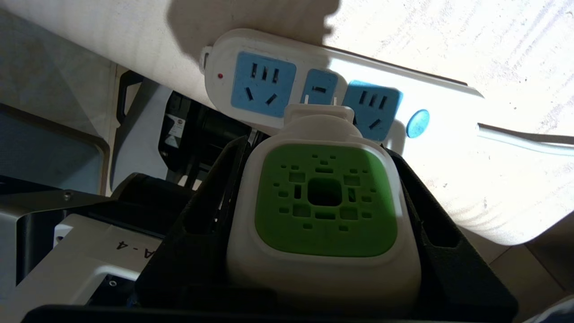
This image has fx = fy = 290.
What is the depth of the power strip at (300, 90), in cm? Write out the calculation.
Physical span ≈ 19.2 cm
Opposite edges: (204, 67), (475, 133)
Span in pixels = √((475 - 204)² + (133 - 67)²) = 279 px
Distance = focal length · physical span / span in pixels = 290 · 19.2 / 279 = 20.0 cm
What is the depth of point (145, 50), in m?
0.225
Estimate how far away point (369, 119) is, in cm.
20.2
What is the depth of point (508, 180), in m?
0.224
